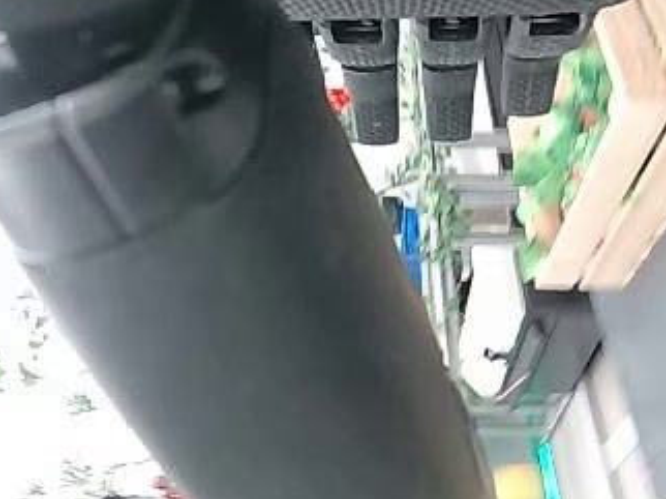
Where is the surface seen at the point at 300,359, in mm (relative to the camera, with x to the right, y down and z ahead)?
(-3, 10, 57)

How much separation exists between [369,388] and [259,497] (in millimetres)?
15

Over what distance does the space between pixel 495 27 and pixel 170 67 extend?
0.110m

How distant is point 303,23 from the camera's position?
0.101 metres

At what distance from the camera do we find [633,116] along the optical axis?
0.584 metres

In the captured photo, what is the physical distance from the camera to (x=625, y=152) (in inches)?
24.66

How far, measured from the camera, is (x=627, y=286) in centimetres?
89.2

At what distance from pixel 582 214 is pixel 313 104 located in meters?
0.735

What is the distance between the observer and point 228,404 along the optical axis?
0.190ft

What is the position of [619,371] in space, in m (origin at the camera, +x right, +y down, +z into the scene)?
(0.434, 0.183, 0.939)

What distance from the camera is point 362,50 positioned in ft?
0.453

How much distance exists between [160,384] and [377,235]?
24 millimetres

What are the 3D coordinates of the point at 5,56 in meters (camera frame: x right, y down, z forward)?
(-0.026, -0.016, 0.051)

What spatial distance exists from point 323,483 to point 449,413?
17 mm

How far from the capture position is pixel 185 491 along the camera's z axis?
0.066 meters

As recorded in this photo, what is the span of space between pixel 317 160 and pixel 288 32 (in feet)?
0.039

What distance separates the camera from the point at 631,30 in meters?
0.625

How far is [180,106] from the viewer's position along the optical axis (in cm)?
4.8
